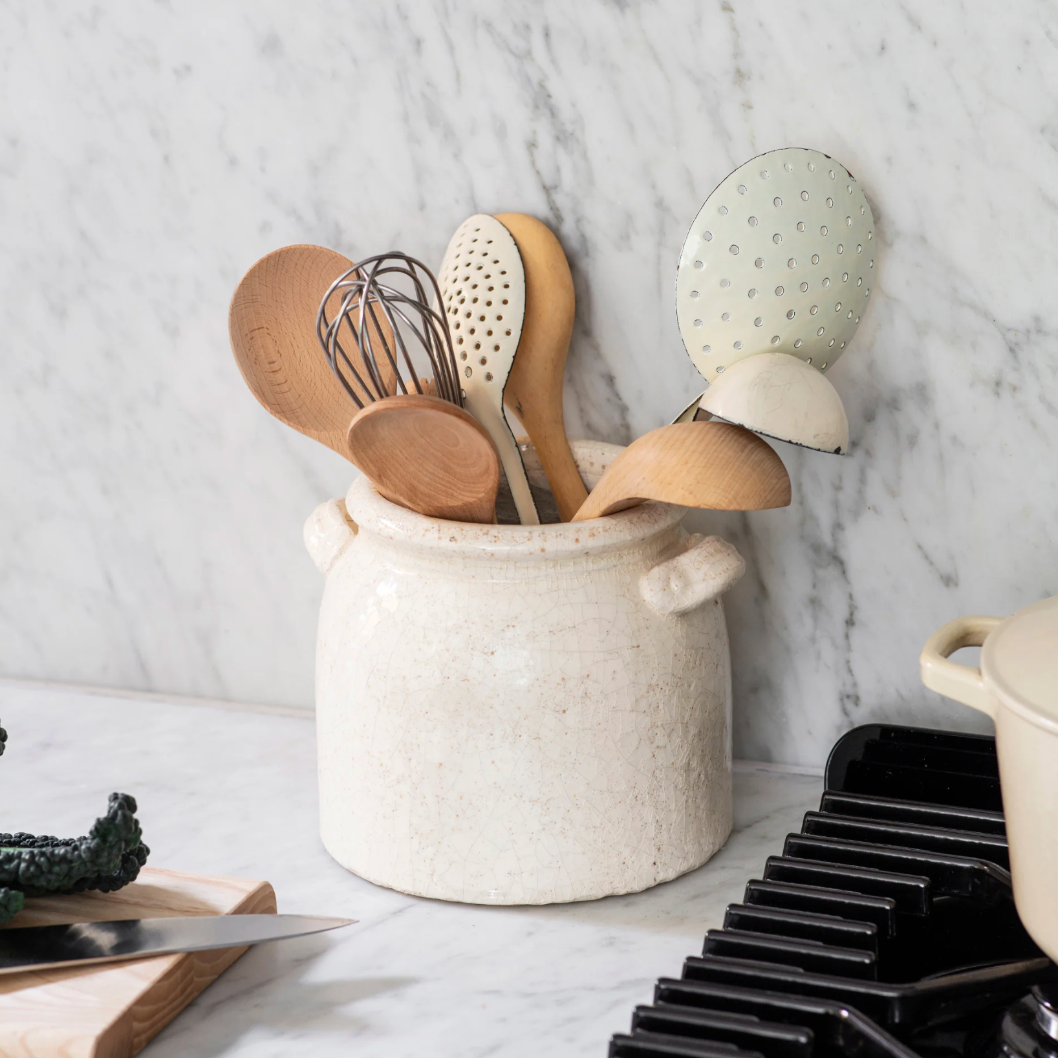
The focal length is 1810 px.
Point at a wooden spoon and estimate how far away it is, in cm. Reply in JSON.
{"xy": [545, 357], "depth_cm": 99.2}
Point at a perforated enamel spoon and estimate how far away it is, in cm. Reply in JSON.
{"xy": [488, 334], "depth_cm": 96.2}
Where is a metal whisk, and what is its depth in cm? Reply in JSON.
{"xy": [387, 330], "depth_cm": 102.7}
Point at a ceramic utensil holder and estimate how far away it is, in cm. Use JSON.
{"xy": [520, 698], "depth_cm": 89.0}
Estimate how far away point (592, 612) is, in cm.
89.6
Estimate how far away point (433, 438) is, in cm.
88.5
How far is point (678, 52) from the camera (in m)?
0.962
